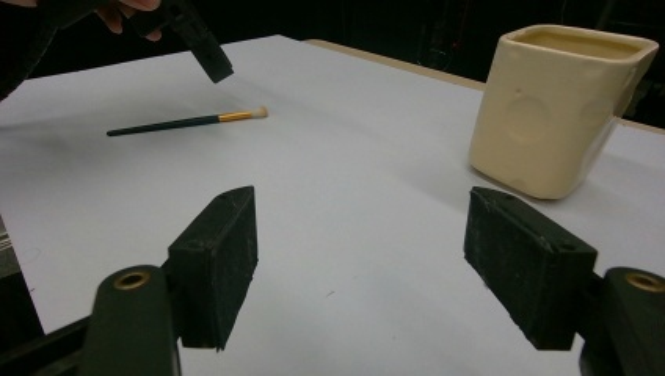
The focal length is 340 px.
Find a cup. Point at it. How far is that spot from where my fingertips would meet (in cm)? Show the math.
Where the fingertips would meet: pixel (358, 213), depth: about 11.2 cm
Cup: pixel (566, 72), depth: about 20.8 cm
Forward = object depth - fingertip depth = 20.8 - 11.2 = 9.6 cm
Right of the fingertips: about 13.7 cm
Down from the fingertips: about -8.0 cm
Distance = sqrt(forward^2 + right^2 + down^2) = sqrt(9.6^2 + 13.7^2 + (-8.0)^2) = 18.5 cm
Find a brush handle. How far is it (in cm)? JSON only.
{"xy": [204, 121], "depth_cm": 36.2}
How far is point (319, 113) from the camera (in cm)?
39.1
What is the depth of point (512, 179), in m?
0.265
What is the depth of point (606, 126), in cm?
22.5
